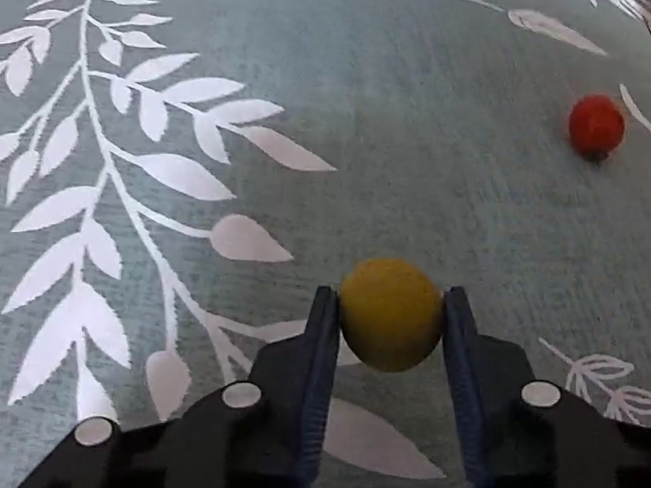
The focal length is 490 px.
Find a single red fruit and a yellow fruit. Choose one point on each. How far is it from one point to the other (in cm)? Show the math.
Single red fruit: pixel (596, 127), depth ≈ 22.0 cm
Yellow fruit: pixel (389, 324), depth ≈ 11.0 cm
Gap in the image plane ≈ 11.5 cm
Depth gap = 22.0 - 11.0 = 11.0 cm
Distance = sqrt(gap in the image plane^2 + depth gap^2) = sqrt(11.5^2 + 11.0^2) = 15.9 cm
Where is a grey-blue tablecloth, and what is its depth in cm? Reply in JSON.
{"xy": [230, 281], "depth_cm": 14.8}
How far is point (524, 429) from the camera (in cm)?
7.2
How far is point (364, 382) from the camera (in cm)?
13.3
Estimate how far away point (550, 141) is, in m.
0.23
